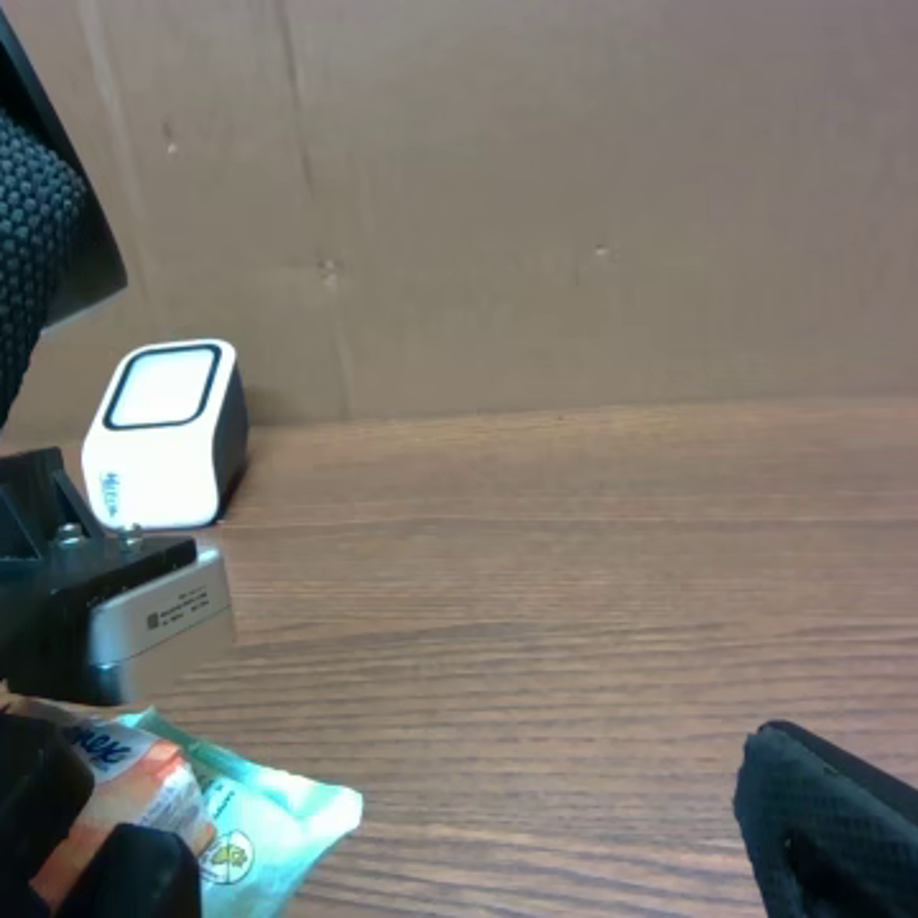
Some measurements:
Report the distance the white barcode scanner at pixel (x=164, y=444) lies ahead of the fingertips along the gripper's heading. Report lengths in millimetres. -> Estimated 399 millimetres.
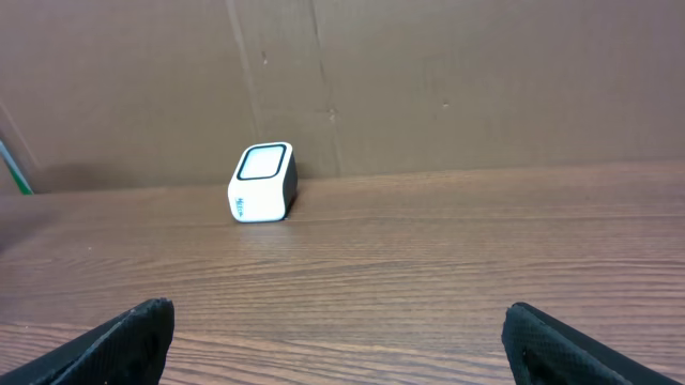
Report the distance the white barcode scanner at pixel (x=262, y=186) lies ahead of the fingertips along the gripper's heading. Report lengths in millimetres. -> Estimated 400 millimetres.
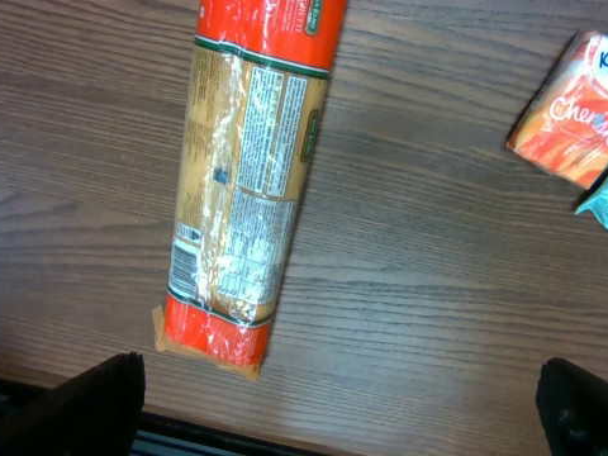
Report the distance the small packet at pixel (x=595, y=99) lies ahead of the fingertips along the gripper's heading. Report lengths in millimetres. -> Estimated 158 millimetres.
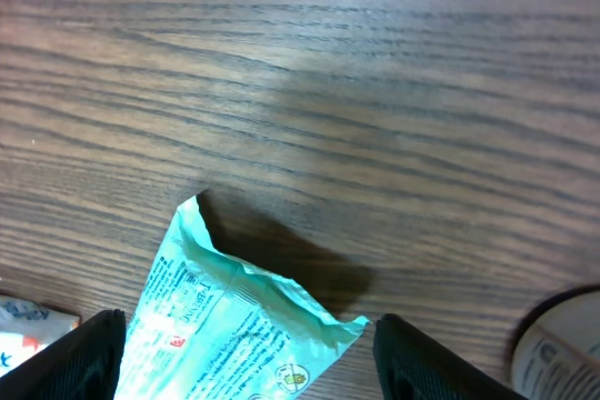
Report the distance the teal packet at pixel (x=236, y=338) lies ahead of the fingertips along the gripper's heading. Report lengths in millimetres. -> Estimated 25 millimetres.
